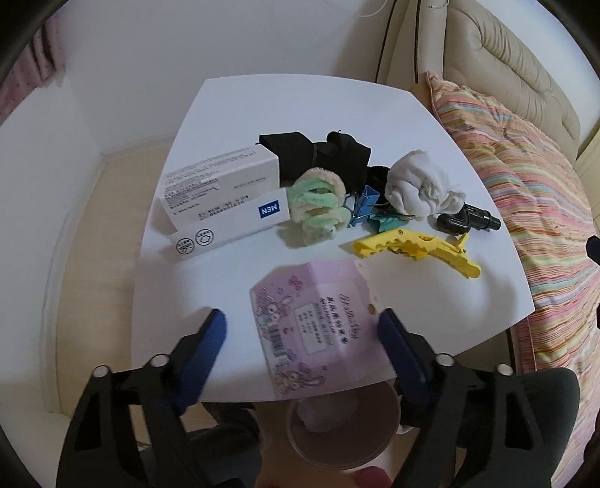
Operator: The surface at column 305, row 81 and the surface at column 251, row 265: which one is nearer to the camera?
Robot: The surface at column 251, row 265.
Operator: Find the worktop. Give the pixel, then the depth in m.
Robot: column 338, row 101, 0.238 m
